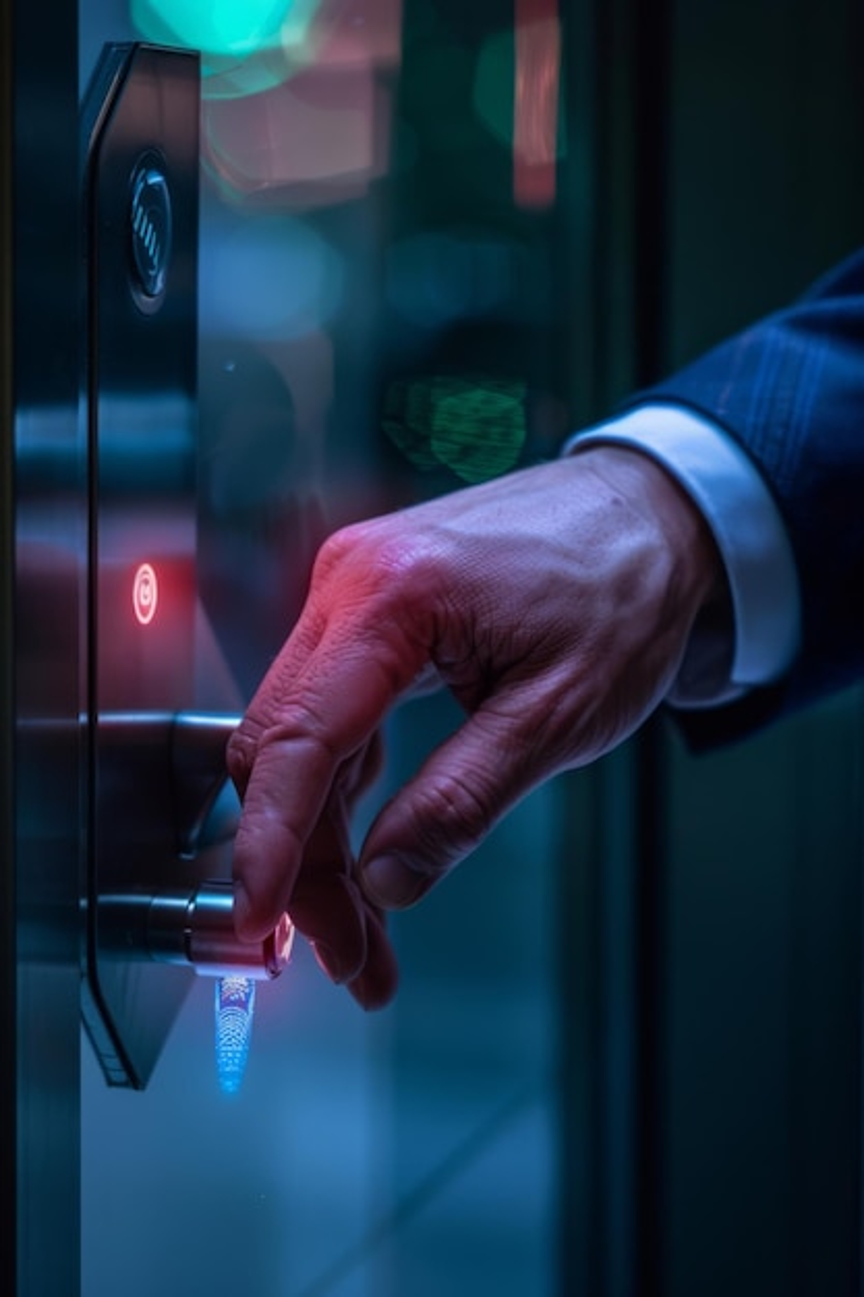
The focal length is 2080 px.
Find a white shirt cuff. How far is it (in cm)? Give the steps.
Pixel: (730, 529)
Endpoints: (661, 405), (790, 664)
Size in pixels = √((790 − 661)² + (664 − 405)²) = 289 px
Real size ≈ 7.8 cm
Depth = focal length × real size / size in pixels = 2080 × 7.8 / 289 = 56.1 cm
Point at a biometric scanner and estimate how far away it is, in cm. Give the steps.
Pixel: (150, 585)
Endpoints: (133, 46), (150, 1074)
Size in pixels = √((150 − 133)² + (1074 − 46)²) = 1028 px
Real size ≈ 22.5 cm
Depth = focal length × real size / size in pixels = 2080 × 22.5 / 1028 = 45.5 cm
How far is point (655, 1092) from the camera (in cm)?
73.5
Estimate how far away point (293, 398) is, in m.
0.567
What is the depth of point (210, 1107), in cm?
52.5
